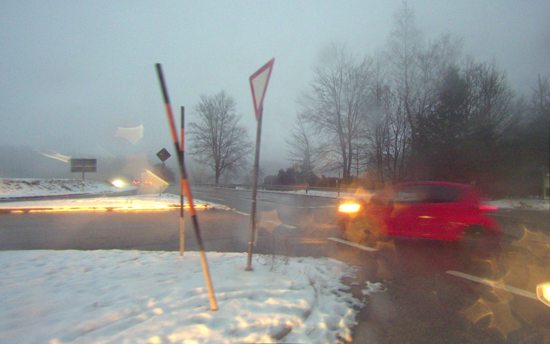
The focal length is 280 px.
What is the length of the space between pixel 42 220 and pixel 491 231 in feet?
37.1

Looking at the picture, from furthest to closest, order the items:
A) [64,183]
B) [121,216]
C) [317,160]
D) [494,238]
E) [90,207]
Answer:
1. [317,160]
2. [64,183]
3. [90,207]
4. [121,216]
5. [494,238]

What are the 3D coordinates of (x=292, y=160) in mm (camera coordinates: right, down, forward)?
(1480, -1245, 27474)

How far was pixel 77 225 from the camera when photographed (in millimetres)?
7394

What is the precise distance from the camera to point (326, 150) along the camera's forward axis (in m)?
32.0

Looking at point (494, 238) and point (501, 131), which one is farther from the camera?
point (501, 131)

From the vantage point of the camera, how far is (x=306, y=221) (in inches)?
364

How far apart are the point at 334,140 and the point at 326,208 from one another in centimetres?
2080

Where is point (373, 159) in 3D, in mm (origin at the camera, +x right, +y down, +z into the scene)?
(8384, -1183, 24559)

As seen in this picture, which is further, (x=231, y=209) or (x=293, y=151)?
(x=293, y=151)

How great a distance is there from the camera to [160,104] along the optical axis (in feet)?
7.64

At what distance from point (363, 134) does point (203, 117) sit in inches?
1256

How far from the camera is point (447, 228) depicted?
6.24 metres

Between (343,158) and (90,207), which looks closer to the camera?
(90,207)

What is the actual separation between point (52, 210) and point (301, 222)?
28.8ft

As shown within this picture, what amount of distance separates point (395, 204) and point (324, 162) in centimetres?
2867

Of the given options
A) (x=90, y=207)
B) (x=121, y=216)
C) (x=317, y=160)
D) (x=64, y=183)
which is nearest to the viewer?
(x=121, y=216)

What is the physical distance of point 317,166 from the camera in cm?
3337

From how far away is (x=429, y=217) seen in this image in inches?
250

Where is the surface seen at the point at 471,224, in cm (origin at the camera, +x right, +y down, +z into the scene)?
(419, 104, 609)

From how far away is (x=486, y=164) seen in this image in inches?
905

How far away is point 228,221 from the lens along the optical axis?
8.77 m

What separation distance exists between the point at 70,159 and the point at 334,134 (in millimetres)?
26796
